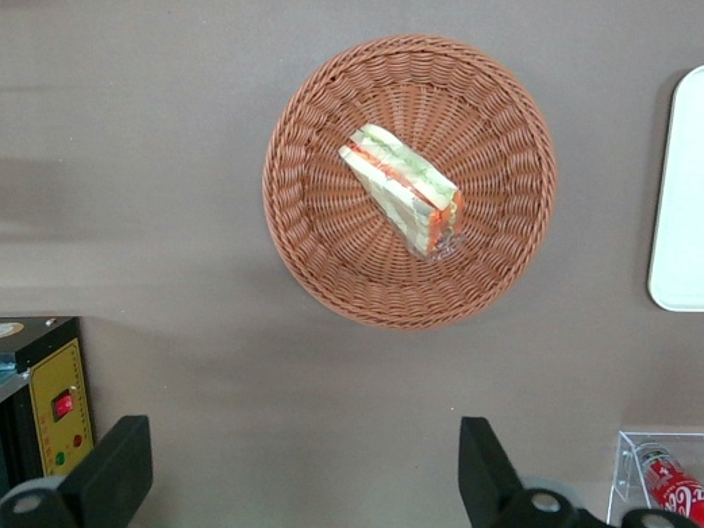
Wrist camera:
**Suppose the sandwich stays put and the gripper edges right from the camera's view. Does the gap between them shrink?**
yes

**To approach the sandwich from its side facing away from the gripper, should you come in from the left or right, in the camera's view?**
right

